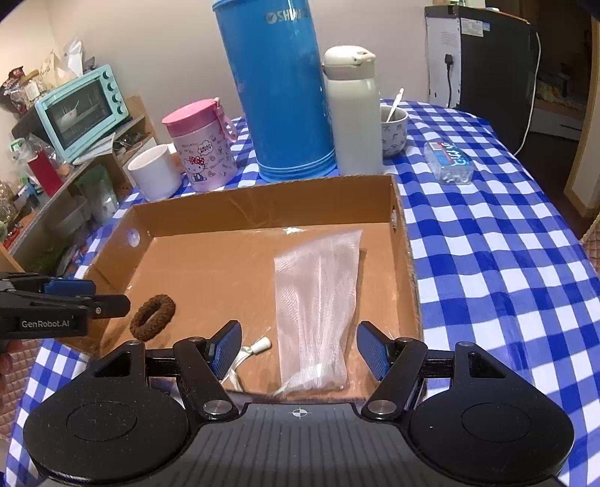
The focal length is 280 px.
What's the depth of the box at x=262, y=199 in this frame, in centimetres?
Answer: 30.7 cm
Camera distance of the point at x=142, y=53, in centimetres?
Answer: 80.0 cm
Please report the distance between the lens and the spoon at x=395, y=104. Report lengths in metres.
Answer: 0.398 m
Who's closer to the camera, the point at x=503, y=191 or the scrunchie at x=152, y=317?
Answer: the scrunchie at x=152, y=317
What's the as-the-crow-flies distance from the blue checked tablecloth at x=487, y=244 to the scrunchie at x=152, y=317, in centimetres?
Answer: 37.7 cm
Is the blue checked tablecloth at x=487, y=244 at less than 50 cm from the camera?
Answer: yes
